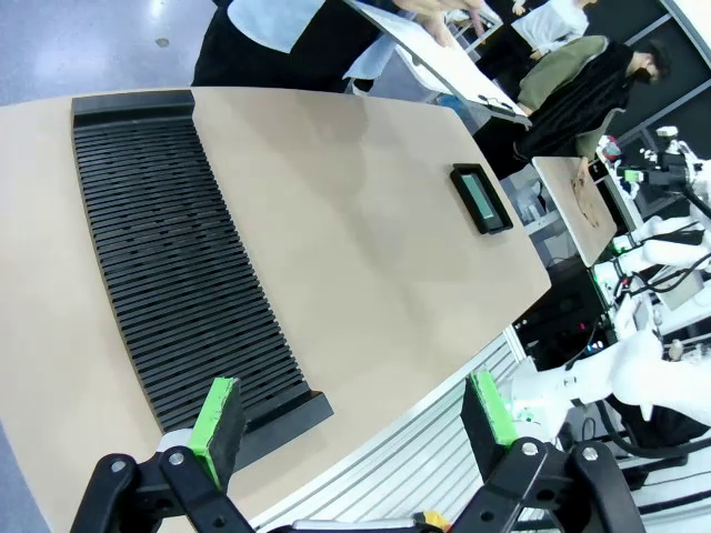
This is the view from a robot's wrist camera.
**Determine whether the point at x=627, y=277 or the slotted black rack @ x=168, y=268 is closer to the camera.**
the slotted black rack @ x=168, y=268

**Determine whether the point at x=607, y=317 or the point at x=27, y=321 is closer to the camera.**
the point at x=27, y=321

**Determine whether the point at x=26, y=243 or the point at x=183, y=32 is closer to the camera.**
the point at x=26, y=243

